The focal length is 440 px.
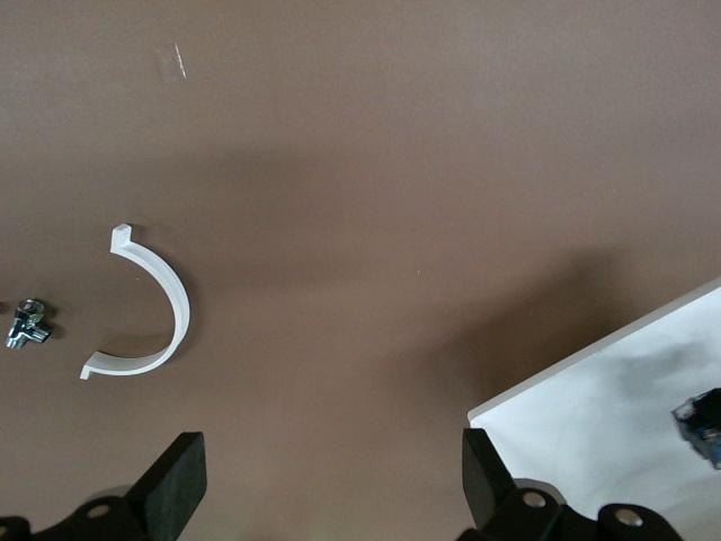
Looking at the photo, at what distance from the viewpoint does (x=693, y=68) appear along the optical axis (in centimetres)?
40.2

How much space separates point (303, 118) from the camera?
1.361ft

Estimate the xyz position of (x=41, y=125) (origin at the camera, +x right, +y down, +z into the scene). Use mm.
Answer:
(-309, -143, 414)

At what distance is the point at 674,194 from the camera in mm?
445

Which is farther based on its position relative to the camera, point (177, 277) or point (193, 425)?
point (193, 425)

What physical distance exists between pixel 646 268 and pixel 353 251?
322mm

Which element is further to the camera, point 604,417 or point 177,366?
point 177,366

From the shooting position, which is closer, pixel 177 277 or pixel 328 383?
pixel 177 277

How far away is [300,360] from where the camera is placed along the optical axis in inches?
20.24

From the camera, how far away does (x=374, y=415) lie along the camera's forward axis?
54.5 cm

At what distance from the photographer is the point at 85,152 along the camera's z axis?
16.69 inches

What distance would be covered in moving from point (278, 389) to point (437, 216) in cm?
27.9

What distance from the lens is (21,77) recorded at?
15.69 inches

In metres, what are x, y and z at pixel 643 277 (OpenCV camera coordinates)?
(0.310, 0.003, 0.479)

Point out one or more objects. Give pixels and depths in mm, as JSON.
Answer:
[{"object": "small metal fitting", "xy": [26, 324], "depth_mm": 476}, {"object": "white curved clip", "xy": [180, 309], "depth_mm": 469}]

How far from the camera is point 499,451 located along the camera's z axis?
381mm

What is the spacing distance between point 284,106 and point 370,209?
0.419 ft

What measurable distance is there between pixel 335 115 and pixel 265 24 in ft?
0.320
